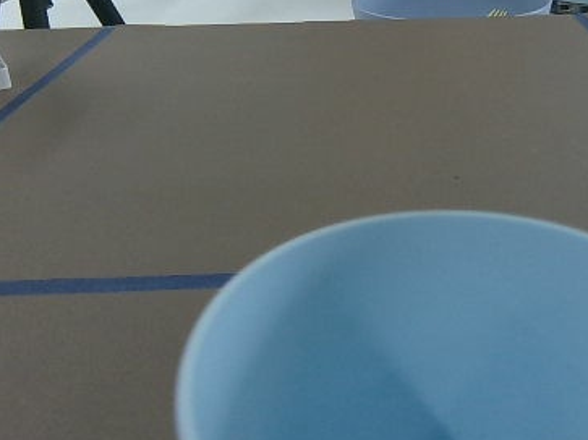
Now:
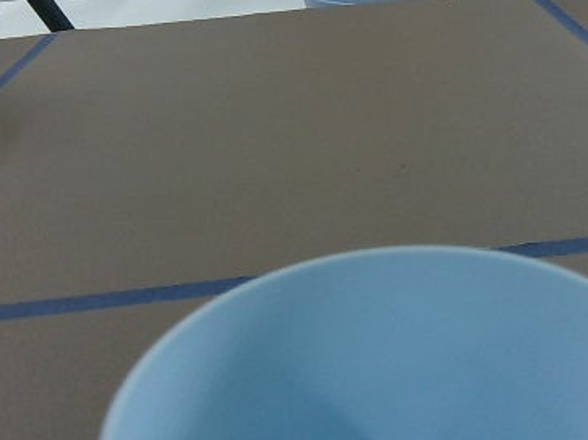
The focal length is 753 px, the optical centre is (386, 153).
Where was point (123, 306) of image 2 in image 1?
[182, 290]
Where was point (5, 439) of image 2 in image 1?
[68, 406]
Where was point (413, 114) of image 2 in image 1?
[465, 128]
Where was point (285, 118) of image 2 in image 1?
[339, 123]
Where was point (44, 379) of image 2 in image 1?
[105, 353]
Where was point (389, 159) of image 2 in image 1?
[442, 169]
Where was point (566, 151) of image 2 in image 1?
out of view
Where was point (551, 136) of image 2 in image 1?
out of view
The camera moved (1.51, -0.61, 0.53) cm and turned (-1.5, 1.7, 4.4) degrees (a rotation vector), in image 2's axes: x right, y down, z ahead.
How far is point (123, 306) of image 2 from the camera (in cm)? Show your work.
Match in image 1: (182, 290)
Lens distortion: small
With the camera's turn undone = (182, 290) rotated by (1.5, -1.7, -4.4) degrees = (169, 287)
Disparity in x = 169 - 123 = 46 px
Pixels from centre = 169 - 386 = -217 px
Depth = (focal length × move right - pixels from centre × move ahead) / disparity = (753 × 1.51 - (-217) × 0.53) / 46 = (1137.03 - (-115.01)) / 46 = 1252.04 / 46 = 27.2 cm
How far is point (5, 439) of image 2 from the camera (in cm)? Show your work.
Match in image 1: (68, 406)
Lens distortion: small
With the camera's turn undone = (68, 406) rotated by (1.5, -1.7, -4.4) degrees = (64, 412)
Disparity in x = 64 - 5 = 59 px
Pixels from centre = 64 - 386 = -322 px
Depth = (focal length × move right - pixels from centre × move ahead) / disparity = (753 × 1.51 - (-322) × 0.53) / 59 = (1137.03 - (-170.66)) / 59 = 1307.69 / 59 = 22.2 cm
